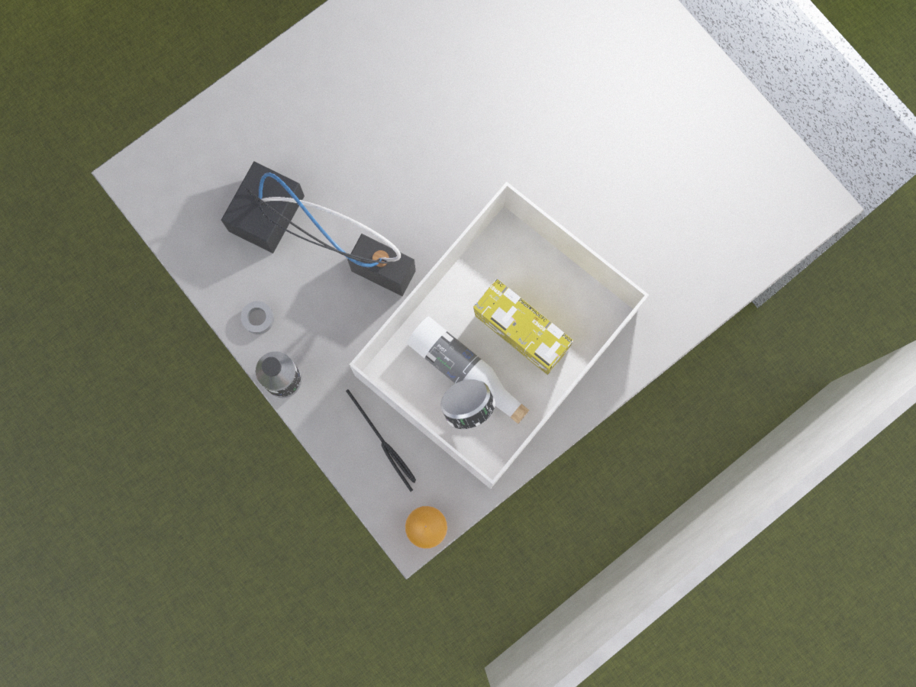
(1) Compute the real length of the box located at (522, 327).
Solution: Roughly 16cm at its longest.
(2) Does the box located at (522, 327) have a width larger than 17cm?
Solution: no
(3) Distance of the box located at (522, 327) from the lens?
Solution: The camera is 198cm from the box located at (522, 327).
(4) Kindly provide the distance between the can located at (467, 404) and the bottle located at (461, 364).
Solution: Roughly 9cm in a straight line.
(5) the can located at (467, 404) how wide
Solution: It measures about 8cm.
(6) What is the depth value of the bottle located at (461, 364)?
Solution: Roughly 201cm from the viewpoint.
